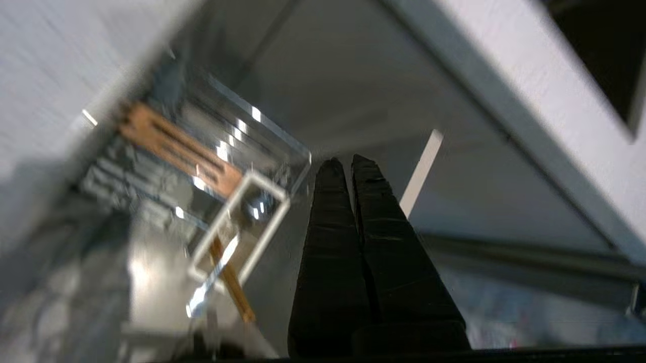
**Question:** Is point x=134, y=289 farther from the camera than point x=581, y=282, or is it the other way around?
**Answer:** point x=134, y=289

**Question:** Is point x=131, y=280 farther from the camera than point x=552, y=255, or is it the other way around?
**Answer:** point x=131, y=280

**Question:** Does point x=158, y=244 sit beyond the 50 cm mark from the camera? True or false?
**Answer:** true

